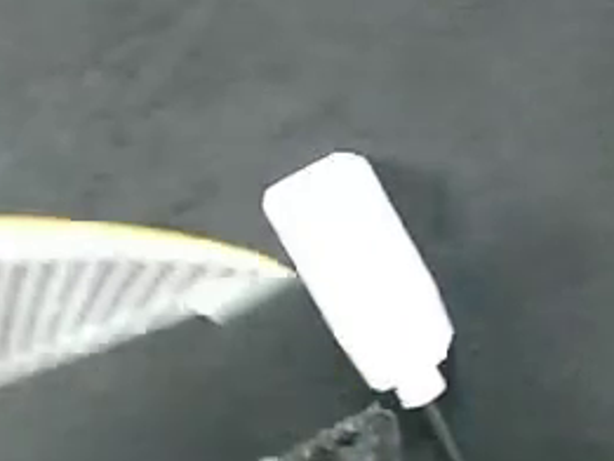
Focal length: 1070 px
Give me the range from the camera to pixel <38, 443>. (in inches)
10.3
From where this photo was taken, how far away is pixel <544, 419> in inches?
9.5
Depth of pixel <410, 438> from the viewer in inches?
9.7
